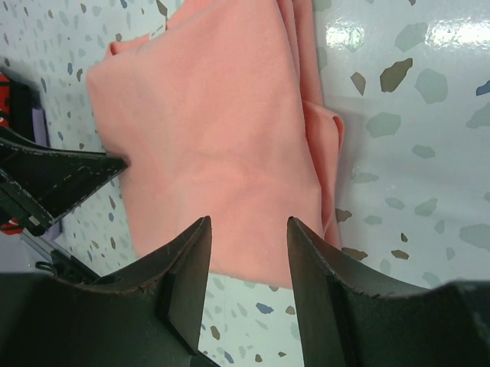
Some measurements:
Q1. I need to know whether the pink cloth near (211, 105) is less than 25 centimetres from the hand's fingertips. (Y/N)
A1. Y.

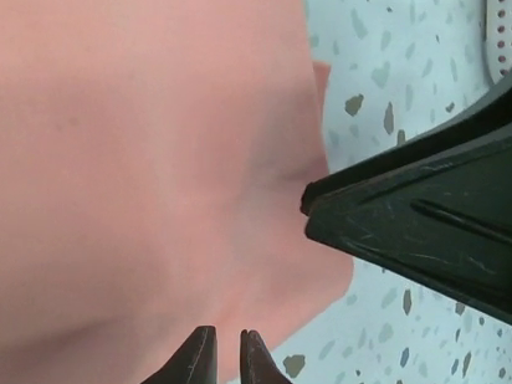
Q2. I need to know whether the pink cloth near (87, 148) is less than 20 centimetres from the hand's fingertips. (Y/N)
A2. Y.

